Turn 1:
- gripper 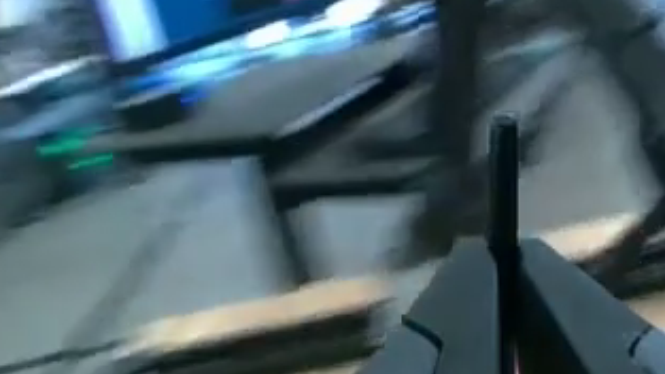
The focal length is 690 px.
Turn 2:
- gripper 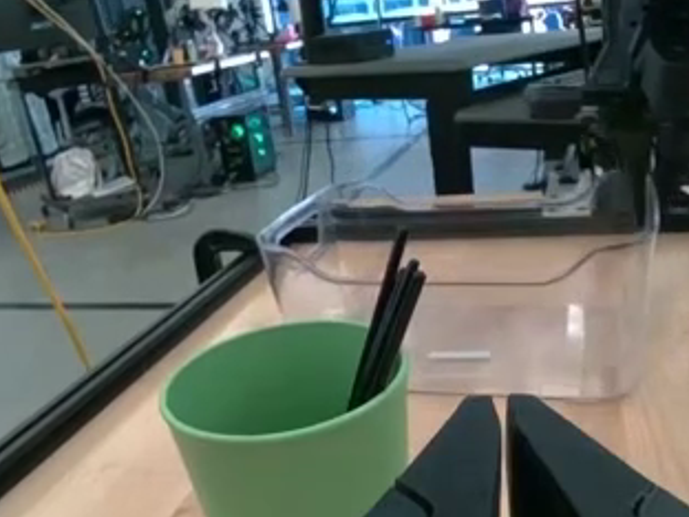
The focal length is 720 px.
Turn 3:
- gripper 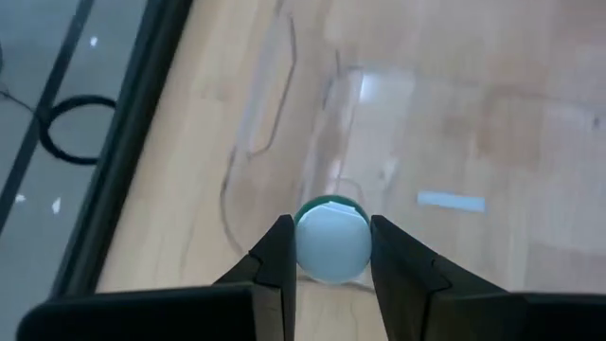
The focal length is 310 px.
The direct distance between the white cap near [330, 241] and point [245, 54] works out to 21 centimetres.
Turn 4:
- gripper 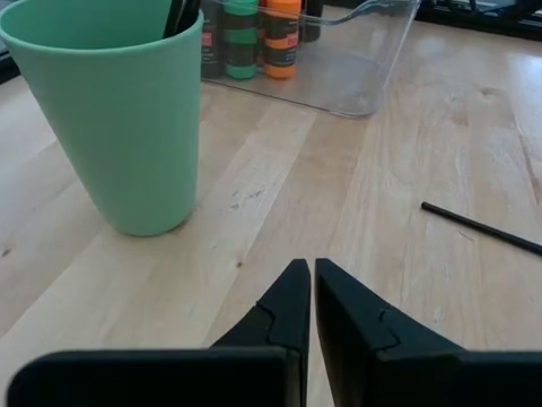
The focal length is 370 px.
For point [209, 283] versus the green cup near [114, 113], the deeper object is point [209, 283].
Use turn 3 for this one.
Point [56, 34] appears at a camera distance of 134 centimetres.
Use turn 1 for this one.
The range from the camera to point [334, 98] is 121 centimetres.
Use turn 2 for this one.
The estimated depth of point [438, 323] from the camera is 54 centimetres.
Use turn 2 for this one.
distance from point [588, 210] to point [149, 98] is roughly 449 centimetres
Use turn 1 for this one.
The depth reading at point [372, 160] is 104 centimetres.
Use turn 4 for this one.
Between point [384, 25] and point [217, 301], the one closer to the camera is point [217, 301].
